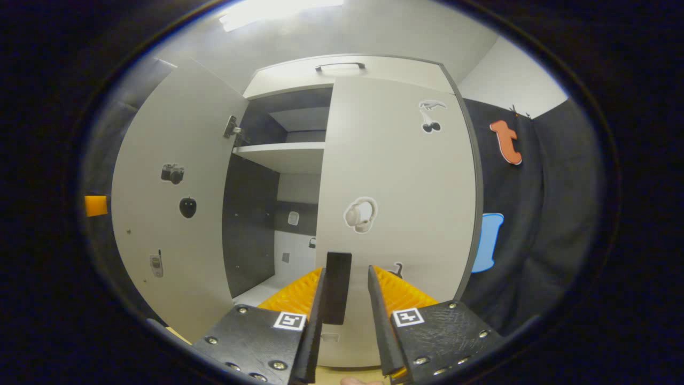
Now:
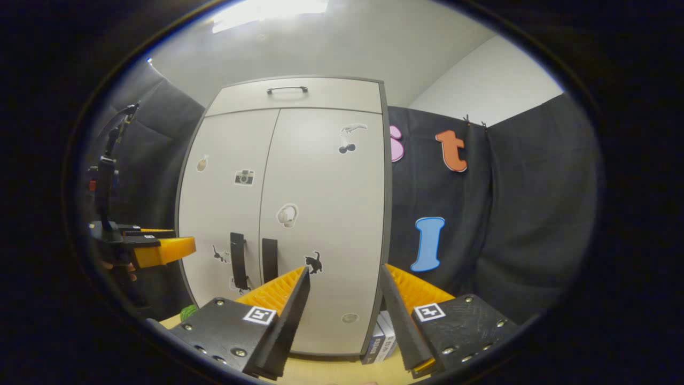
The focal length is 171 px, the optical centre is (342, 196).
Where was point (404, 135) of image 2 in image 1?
hidden
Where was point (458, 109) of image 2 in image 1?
[502, 99]
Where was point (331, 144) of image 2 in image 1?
[409, 123]
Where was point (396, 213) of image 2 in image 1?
hidden
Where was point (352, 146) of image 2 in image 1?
[437, 125]
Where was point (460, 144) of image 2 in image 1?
[513, 135]
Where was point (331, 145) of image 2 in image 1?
[409, 123]
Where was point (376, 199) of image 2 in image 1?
[467, 192]
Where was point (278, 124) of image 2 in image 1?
[338, 101]
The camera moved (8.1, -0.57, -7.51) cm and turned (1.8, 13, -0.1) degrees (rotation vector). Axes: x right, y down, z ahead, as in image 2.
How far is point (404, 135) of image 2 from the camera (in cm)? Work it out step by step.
Match in image 1: hidden, so can't triangulate
Depth ≈ 79.4 cm
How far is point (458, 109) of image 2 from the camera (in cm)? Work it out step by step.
Match in image 1: (502, 99)
Lens distortion: too large to triangulate
Depth ≈ 113.5 cm
